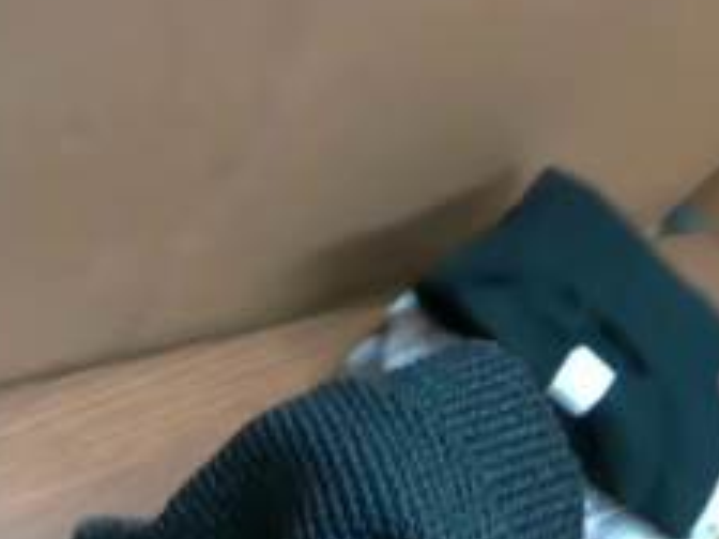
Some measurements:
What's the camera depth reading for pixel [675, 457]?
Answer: about 65.3 centimetres
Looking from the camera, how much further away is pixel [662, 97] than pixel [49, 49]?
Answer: about 37.2 centimetres
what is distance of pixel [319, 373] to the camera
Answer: about 78.8 centimetres
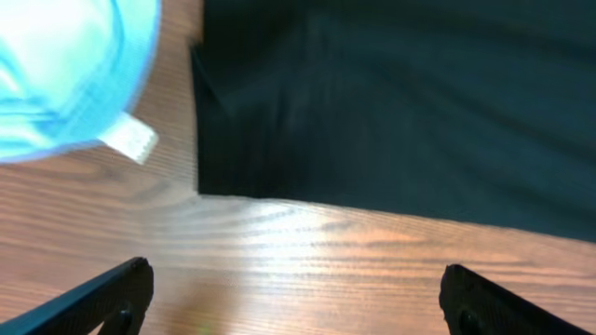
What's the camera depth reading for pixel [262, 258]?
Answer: about 24.8 centimetres
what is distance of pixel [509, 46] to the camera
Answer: about 19.0 centimetres
